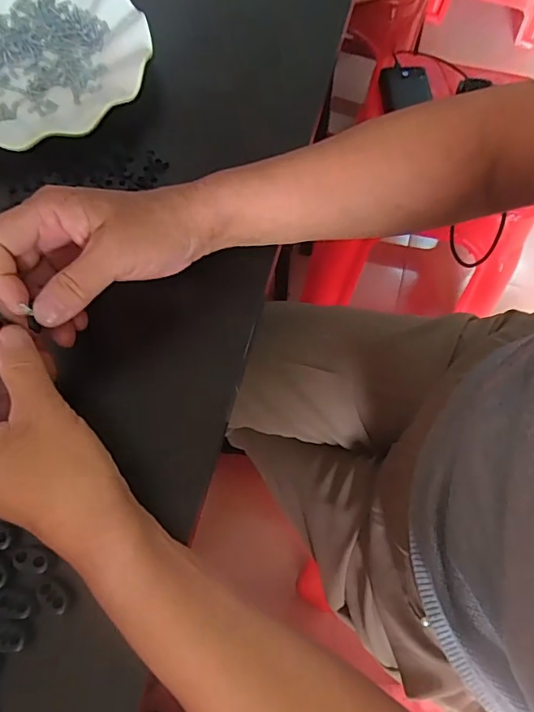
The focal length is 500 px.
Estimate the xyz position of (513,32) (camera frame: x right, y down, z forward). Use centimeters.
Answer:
(76.0, -98.6, 154.5)

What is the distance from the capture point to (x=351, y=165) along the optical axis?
1.069 feet

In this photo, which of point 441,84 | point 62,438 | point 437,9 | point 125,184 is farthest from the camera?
point 437,9

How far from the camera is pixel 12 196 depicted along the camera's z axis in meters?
0.379

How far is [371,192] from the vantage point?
1.089 ft

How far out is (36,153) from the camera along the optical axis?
14.83 inches

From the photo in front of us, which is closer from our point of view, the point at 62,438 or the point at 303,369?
the point at 62,438

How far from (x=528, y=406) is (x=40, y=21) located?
487 millimetres

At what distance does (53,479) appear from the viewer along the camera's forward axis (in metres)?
0.231

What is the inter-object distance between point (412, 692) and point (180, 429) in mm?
282

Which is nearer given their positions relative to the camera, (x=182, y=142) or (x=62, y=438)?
(x=62, y=438)

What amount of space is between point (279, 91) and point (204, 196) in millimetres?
213

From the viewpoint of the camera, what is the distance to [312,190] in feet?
1.059

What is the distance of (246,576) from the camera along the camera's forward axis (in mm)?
922

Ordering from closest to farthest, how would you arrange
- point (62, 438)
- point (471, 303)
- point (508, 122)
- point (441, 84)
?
point (62, 438) < point (508, 122) < point (441, 84) < point (471, 303)

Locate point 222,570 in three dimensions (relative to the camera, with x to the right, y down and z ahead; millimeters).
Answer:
(-81, 405, 917)

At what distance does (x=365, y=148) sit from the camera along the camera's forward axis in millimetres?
328

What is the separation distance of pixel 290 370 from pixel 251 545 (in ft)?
1.982

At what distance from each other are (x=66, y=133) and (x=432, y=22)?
1615 mm

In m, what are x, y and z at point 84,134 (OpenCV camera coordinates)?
(-0.131, -0.160, 0.378)

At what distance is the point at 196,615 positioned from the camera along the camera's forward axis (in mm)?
226

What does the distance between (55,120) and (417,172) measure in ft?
0.915

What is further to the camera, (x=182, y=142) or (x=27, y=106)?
(x=182, y=142)
